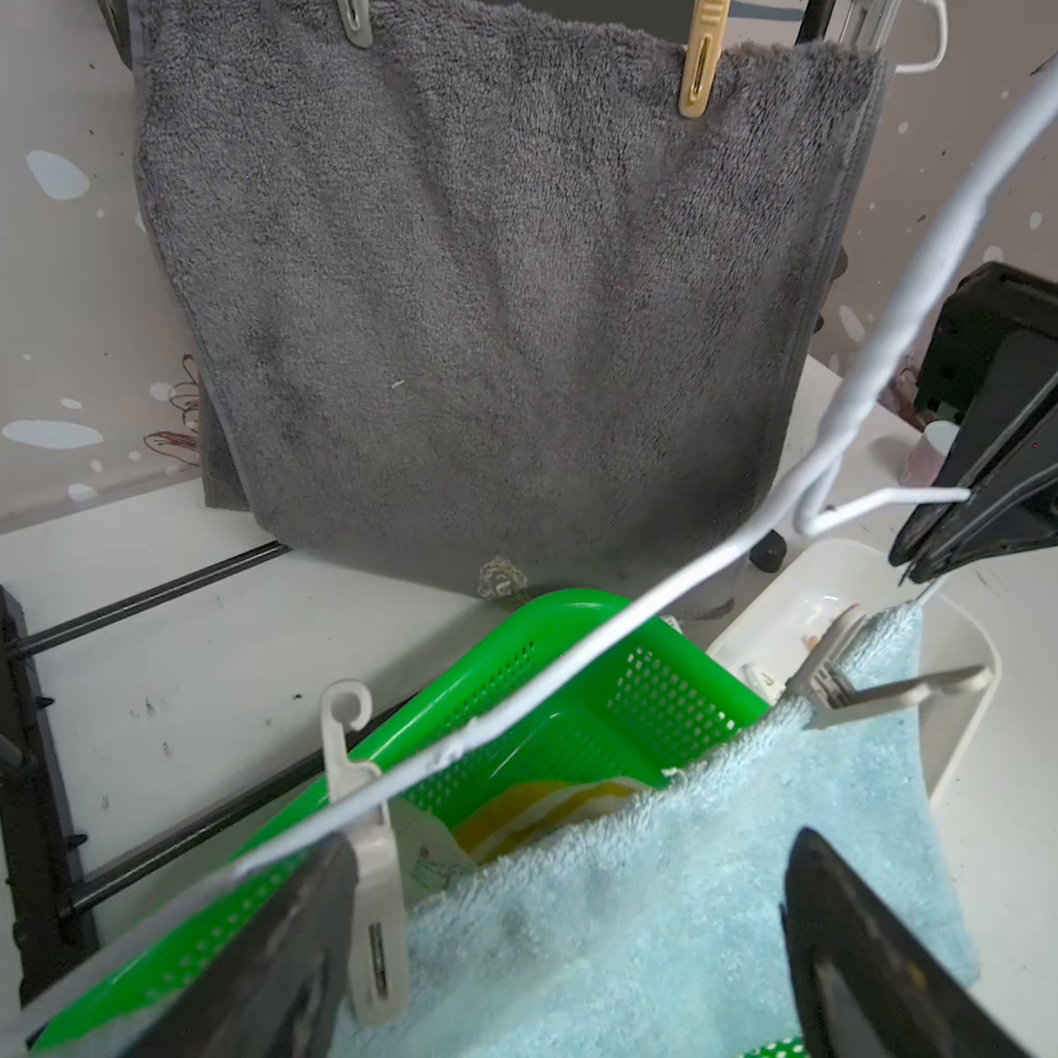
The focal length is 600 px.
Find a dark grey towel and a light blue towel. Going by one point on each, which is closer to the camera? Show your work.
Dark grey towel: pixel (503, 277), depth ≈ 34.3 cm
Light blue towel: pixel (656, 949), depth ≈ 21.6 cm
Depths: 21.6 < 34.3
Closer: light blue towel
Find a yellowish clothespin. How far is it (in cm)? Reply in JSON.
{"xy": [704, 53], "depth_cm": 26.4}
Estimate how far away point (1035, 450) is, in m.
0.177
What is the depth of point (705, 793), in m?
0.198
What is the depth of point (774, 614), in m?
0.517
